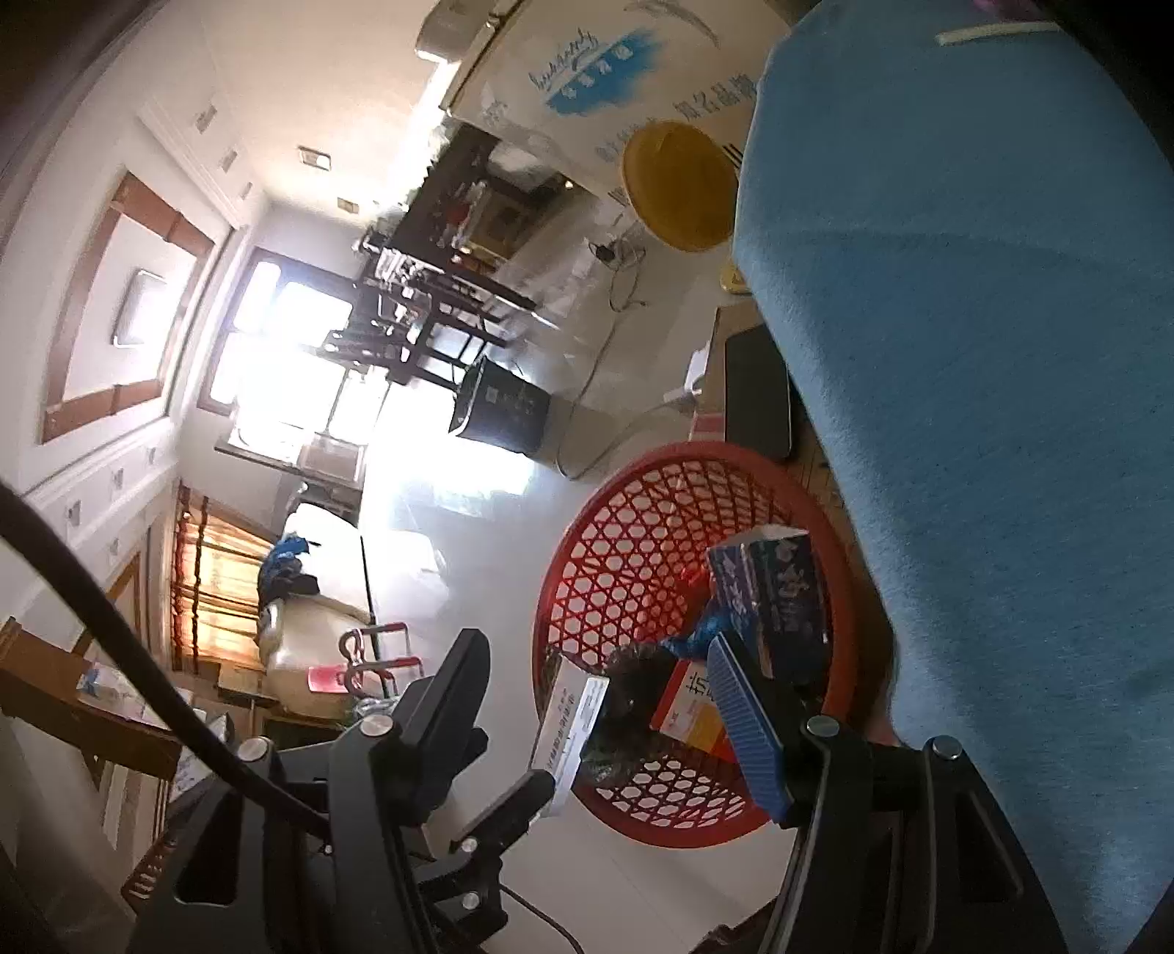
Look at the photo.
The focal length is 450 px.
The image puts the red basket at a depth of 33.7 centimeters.
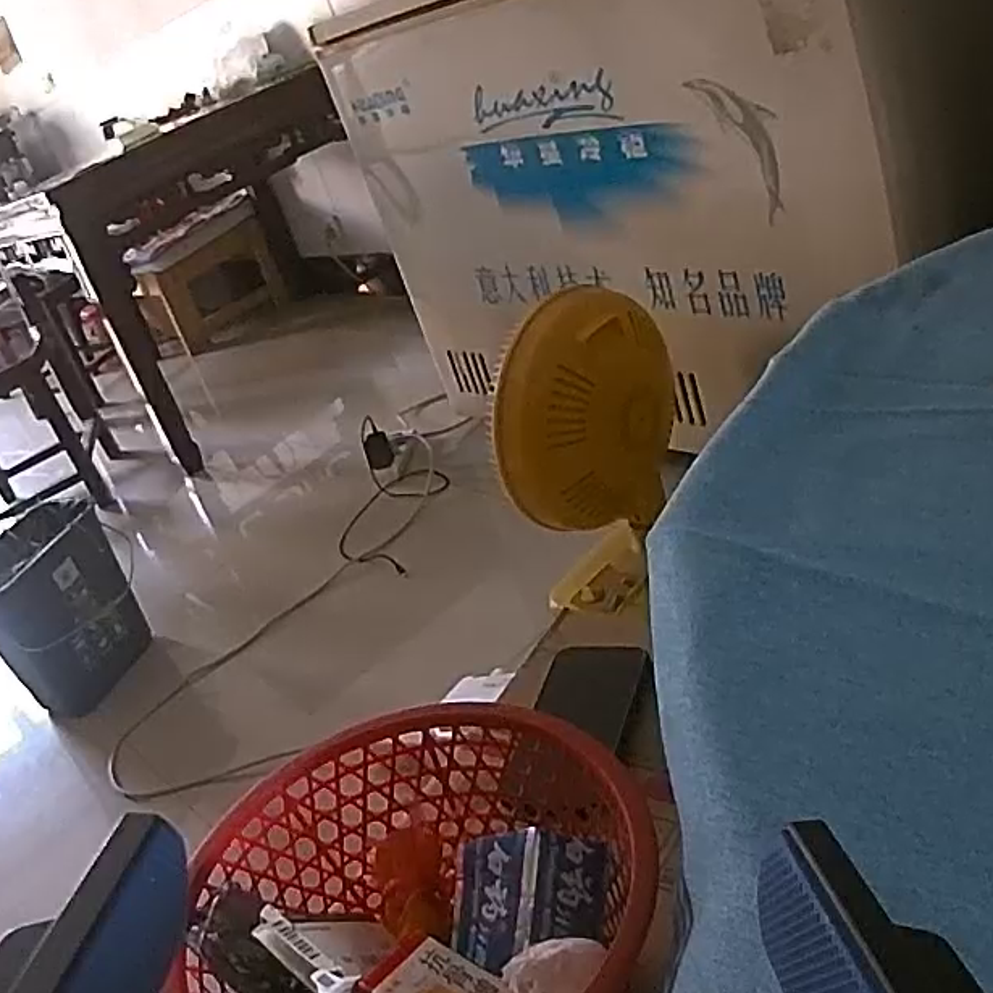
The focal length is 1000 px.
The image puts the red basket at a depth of 51.7 centimeters.
